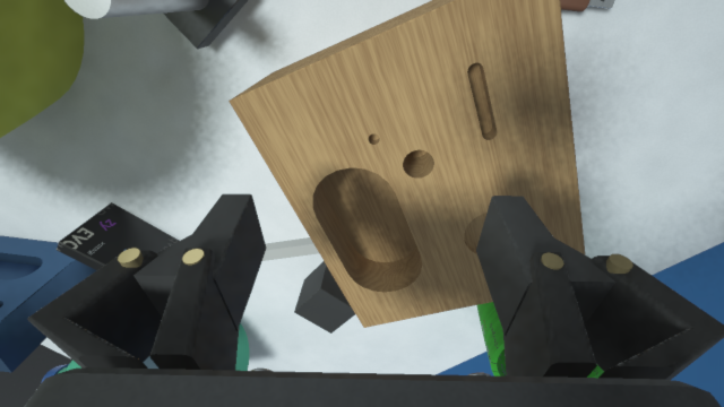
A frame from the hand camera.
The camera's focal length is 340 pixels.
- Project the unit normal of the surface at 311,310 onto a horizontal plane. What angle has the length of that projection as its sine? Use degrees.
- 0 degrees.
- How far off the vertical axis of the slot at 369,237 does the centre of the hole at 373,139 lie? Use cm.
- 5 cm.
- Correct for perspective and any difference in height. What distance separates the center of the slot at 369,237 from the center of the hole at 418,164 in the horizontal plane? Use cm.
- 5 cm.
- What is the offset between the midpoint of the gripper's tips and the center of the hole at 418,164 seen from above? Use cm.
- 2 cm.
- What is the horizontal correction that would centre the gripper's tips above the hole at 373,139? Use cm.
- 1 cm.
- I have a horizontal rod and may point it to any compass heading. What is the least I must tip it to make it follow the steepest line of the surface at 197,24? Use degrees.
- 0 degrees.
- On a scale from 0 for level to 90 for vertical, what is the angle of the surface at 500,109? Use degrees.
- 0 degrees.
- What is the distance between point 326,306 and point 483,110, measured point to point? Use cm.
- 17 cm.
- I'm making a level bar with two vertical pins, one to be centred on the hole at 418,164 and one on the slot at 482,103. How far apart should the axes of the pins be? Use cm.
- 4 cm.
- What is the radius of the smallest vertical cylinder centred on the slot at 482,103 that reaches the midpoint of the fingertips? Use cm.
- 5 cm.
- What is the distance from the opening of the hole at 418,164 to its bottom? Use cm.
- 2 cm.
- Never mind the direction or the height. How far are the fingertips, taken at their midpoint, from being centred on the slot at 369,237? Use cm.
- 4 cm.
